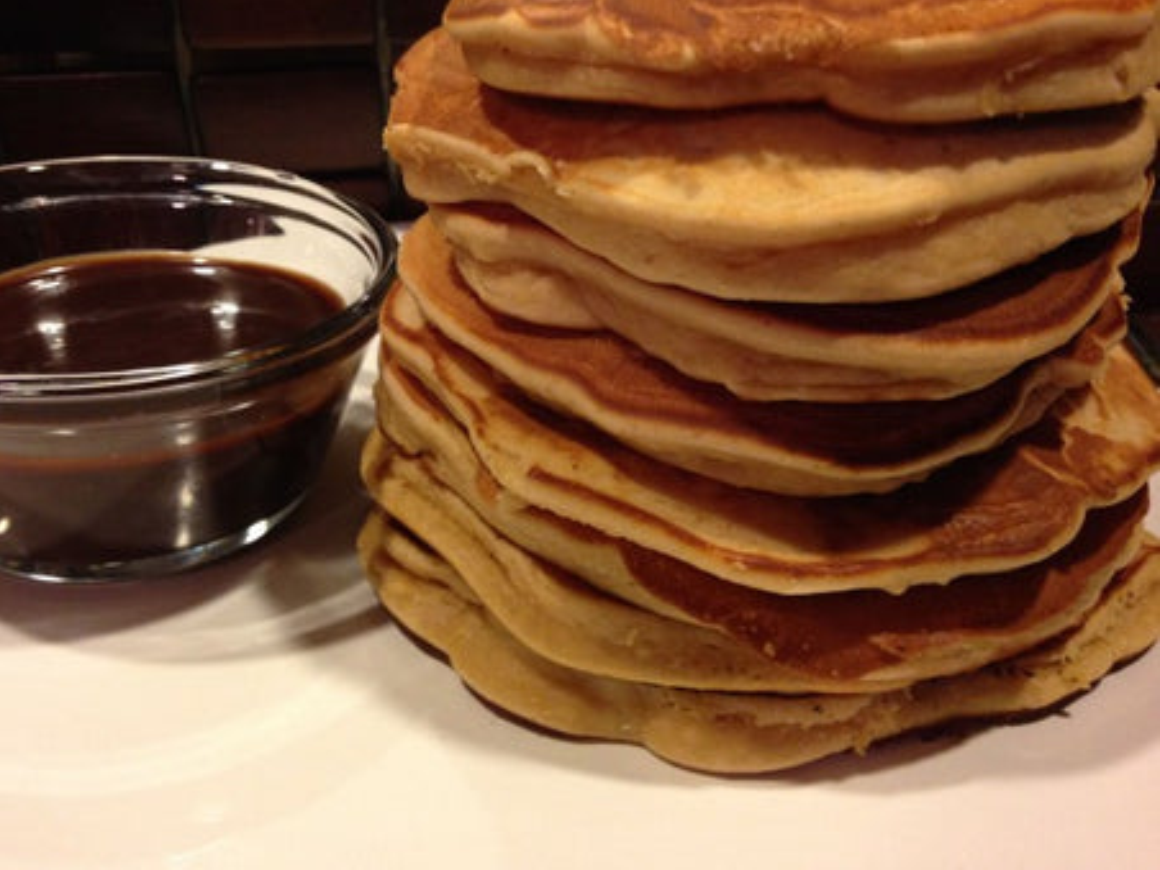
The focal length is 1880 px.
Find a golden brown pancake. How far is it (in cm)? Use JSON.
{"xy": [732, 612], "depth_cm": 26.4}
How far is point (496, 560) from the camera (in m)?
0.29
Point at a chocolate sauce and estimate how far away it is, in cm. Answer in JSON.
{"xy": [127, 437], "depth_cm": 29.9}
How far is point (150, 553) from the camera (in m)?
0.31
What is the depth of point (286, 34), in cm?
44.3
